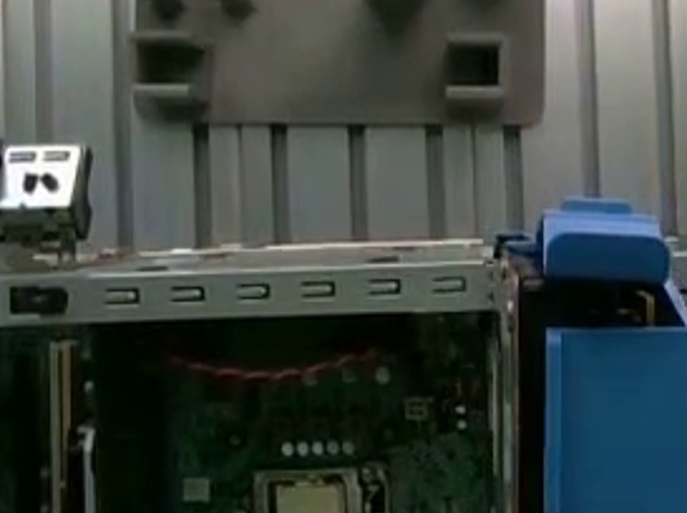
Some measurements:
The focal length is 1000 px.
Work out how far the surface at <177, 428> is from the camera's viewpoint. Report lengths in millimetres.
I'd say 514mm.
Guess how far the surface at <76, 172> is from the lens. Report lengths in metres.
0.399m or so.
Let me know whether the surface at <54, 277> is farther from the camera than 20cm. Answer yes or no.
yes
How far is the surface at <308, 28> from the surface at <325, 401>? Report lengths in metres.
Just about 0.186m.
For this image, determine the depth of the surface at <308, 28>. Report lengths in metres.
0.508m from the camera.
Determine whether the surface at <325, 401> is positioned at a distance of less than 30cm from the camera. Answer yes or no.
no
